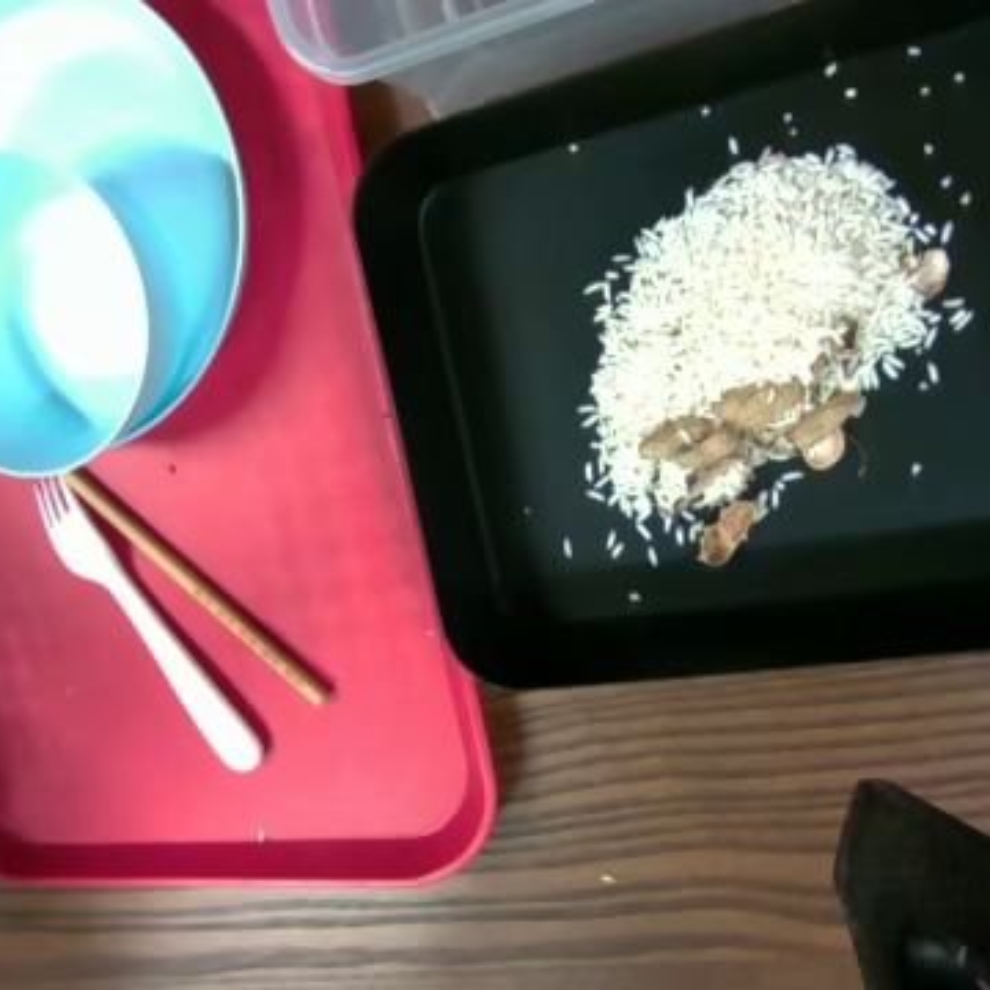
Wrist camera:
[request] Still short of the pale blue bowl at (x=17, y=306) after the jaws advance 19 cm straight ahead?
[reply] Yes.
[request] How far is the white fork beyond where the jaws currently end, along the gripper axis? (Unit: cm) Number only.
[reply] 27.5
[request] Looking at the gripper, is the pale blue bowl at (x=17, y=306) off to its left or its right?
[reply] left
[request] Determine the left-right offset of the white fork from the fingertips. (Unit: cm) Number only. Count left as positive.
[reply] 14.7
